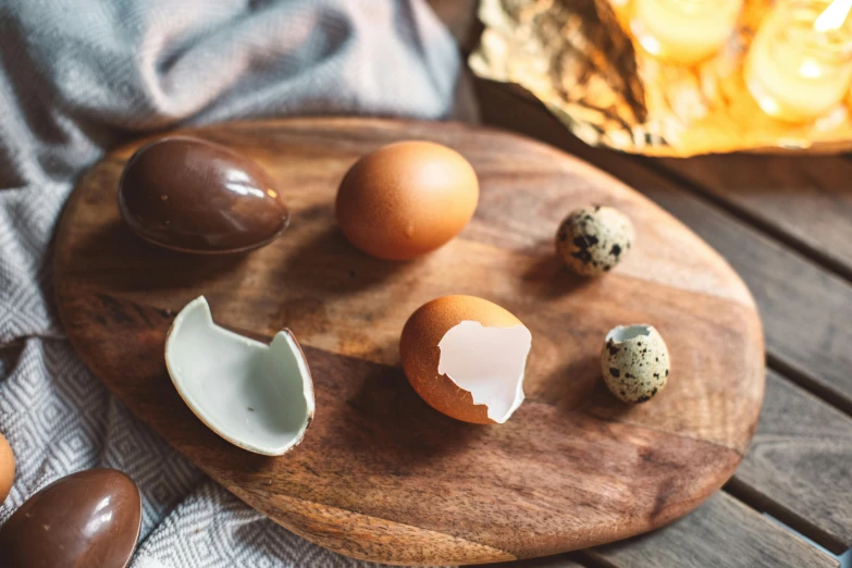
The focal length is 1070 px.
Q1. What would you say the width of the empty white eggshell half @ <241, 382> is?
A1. 0.045 meters.

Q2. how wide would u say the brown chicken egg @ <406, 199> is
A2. 0.043 meters.

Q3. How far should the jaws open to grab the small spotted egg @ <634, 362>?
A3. 0.025 meters.

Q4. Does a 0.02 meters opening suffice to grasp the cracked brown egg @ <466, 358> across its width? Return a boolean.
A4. False

